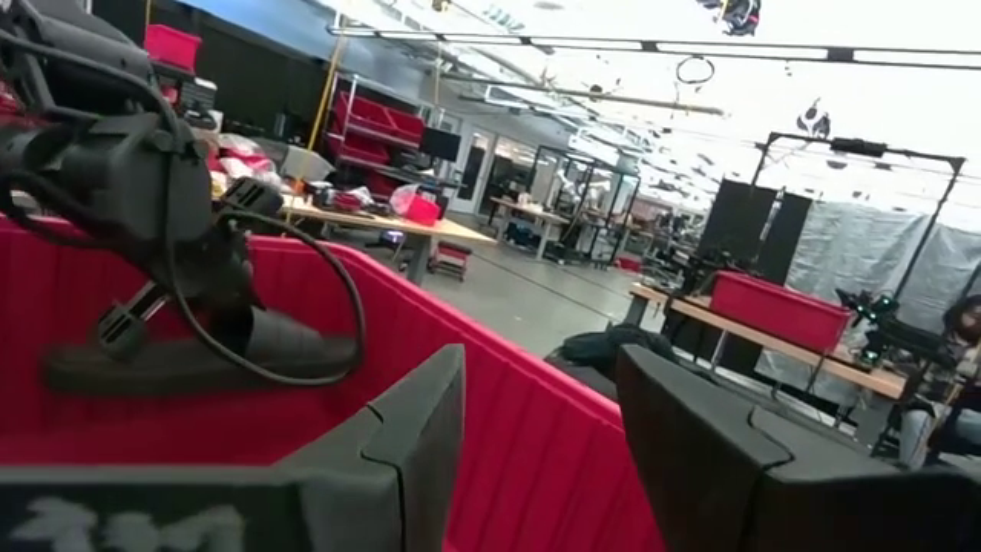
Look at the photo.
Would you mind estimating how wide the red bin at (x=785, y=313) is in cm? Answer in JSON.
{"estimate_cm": 24}
